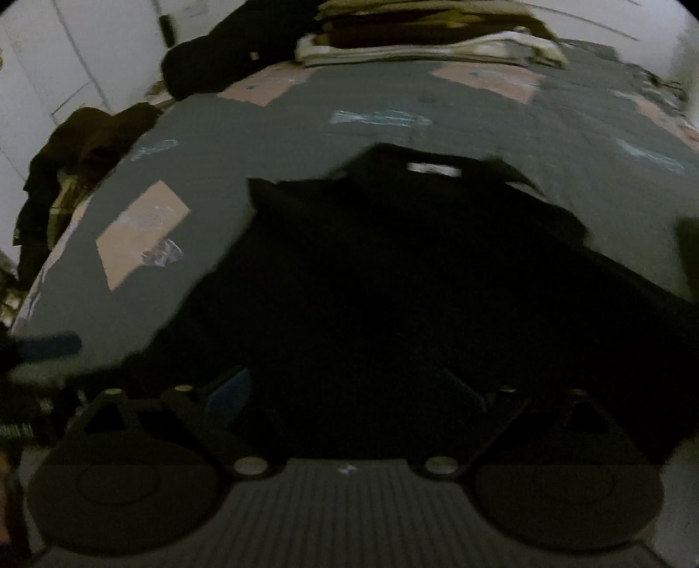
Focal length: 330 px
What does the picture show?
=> A dark garment lies spread out on a grey-green patterned bedspread, with folded cloths stacked at the far end and a gripper in the foreground.
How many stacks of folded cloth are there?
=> One stack
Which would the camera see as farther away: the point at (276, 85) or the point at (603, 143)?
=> The point at (276, 85).
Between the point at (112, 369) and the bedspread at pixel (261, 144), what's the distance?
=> ~16.5 inches
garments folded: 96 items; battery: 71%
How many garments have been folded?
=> 96 items
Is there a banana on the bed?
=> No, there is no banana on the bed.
